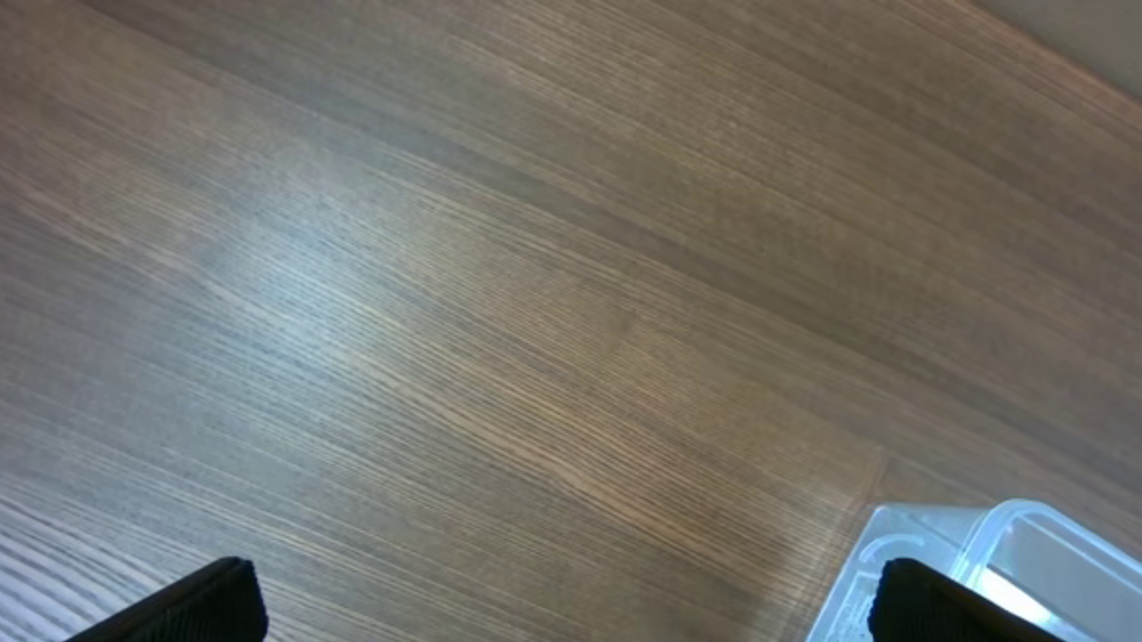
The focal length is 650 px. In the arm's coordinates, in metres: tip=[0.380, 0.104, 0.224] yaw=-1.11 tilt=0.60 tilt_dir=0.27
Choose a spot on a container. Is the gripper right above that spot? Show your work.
Container: at (1013, 551)
Spot straight below the gripper: (512, 486)
Gap right in the image ≈ 0.283 m
Gap up in the image ≈ -0.037 m
Image right, in the arm's axes = (cos(yaw), sin(yaw)) = (cos(-1.11), sin(-1.11)) = (0.445, -0.896)
Image up, in the arm's axes = (-sin(yaw), cos(yaw)) = (0.896, 0.445)
Move = gap right · image right + gap up · image up = 0.283 · (0.445, -0.896) + (-0.037) · (0.896, 0.445) = (0.093, -0.270) m
New position = tip + move = (0.380, 0.104) + (0.093, -0.270) = (0.473, -0.166) m
Distance to move = √(0.093² + (-0.270)²) = 0.286 m
Lined up (within 0.02 m)? 0.286 ≥ 0.02, so no
